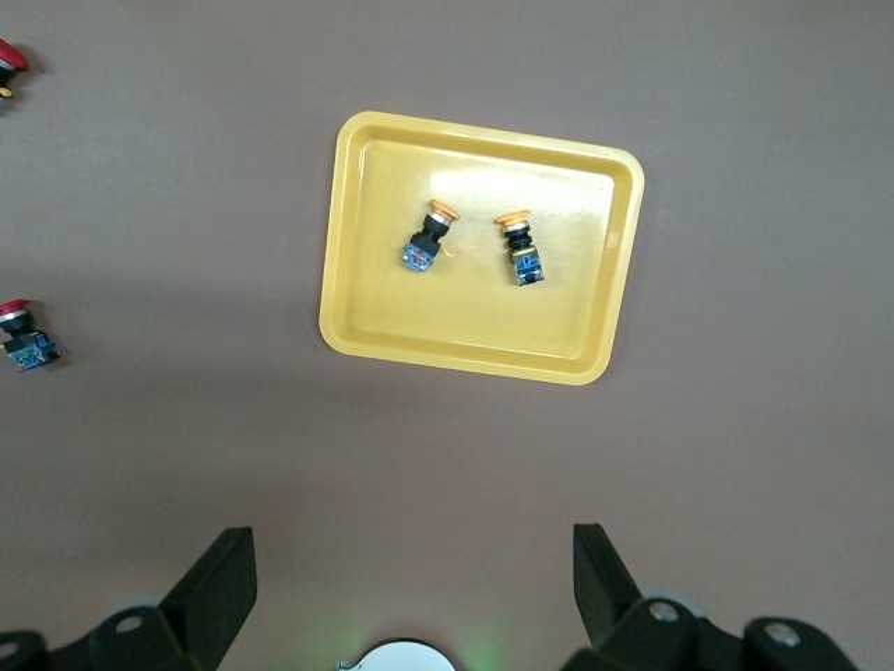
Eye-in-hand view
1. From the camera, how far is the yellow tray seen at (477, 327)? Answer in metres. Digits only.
0.639
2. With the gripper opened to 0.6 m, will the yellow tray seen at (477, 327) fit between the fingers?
yes
